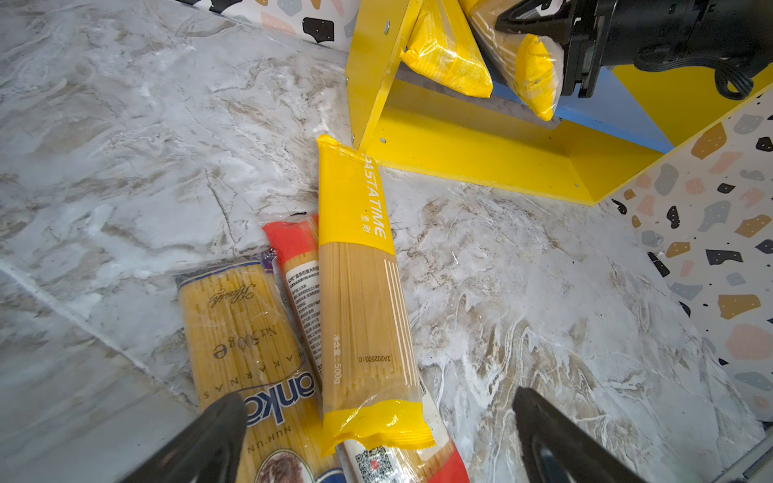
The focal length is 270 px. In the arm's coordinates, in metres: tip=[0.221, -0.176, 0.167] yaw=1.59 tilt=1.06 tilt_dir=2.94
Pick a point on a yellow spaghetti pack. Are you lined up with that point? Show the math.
Yellow spaghetti pack: pixel (359, 293)
Where the gripper would land, going straight down: (313, 424)
Gap right in the image ~ 0.025 m
Gap up in the image ~ 0.091 m
Image right, in the arm's axes = (cos(yaw), sin(yaw)) = (cos(1.59), sin(1.59)) = (-0.019, 1.000)
Image up, in the arm's axes = (-sin(yaw), cos(yaw)) = (-1.000, -0.019)
Move = gap right * image right + gap up * image up = 0.025 * (-0.019, 1.000) + 0.091 * (-1.000, -0.019) = (-0.091, 0.023) m
New position = tip + move = (0.221, -0.176) + (-0.091, 0.023) = (0.130, -0.153) m
Length of the move = sqrt((-0.091)**2 + 0.023**2) = 0.094 m
Lined up (within 0.02 m)? 0.094 >= 0.02, so no
